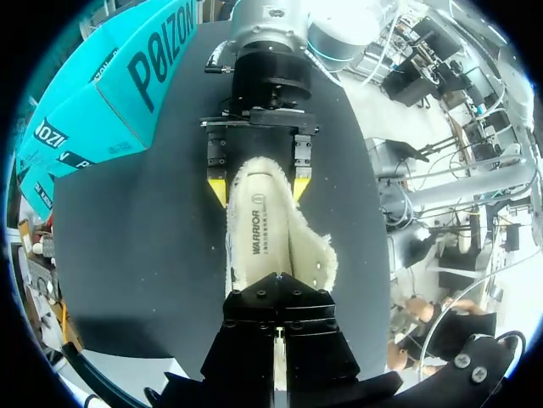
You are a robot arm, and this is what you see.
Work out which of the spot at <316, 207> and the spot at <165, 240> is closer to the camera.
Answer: the spot at <165, 240>
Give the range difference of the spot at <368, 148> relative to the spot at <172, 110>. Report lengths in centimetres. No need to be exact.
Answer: 68cm
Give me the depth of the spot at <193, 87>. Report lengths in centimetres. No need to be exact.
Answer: 23cm
